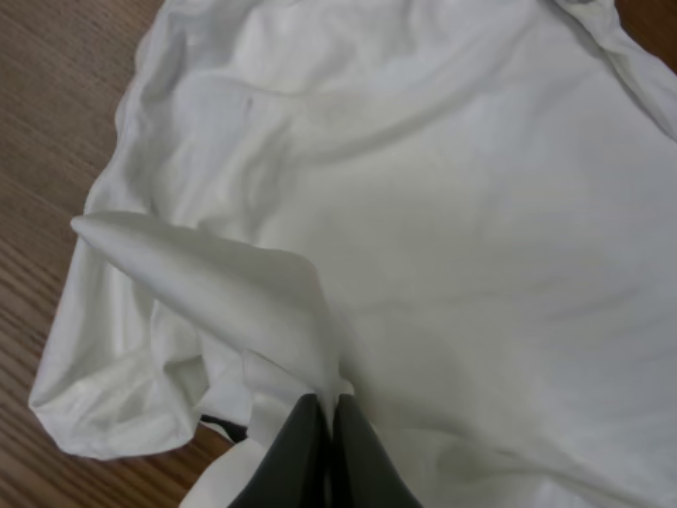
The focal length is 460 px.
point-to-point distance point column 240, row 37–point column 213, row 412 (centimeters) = 20.4
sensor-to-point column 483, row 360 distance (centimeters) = 28.1
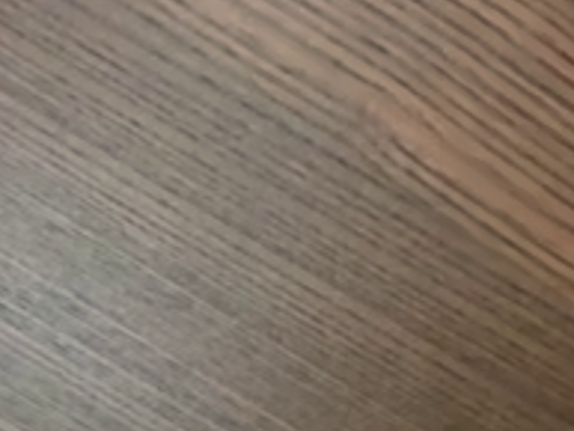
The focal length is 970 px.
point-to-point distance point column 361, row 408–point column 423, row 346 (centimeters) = 1.9
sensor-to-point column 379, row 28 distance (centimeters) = 17.0
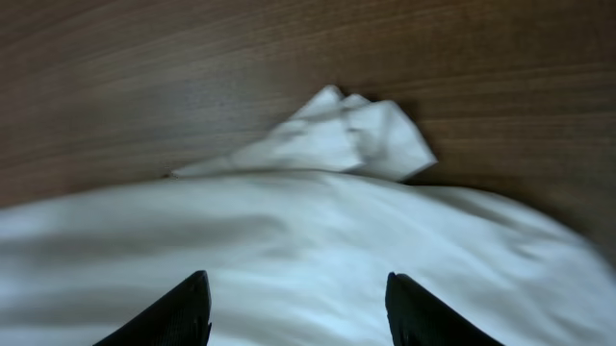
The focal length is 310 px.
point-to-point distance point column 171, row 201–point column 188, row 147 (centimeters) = 6.2
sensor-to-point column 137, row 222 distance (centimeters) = 33.2
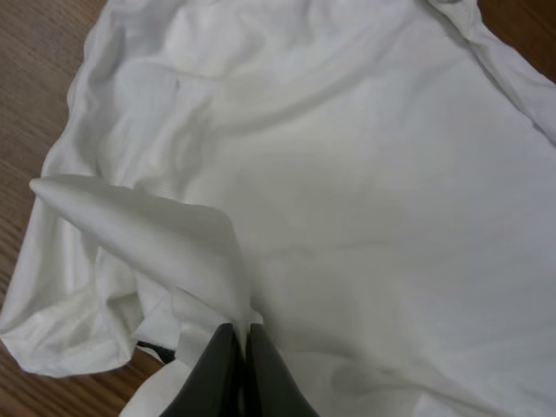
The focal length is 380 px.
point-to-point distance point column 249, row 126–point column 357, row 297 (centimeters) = 14.7
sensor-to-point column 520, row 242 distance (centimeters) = 32.5
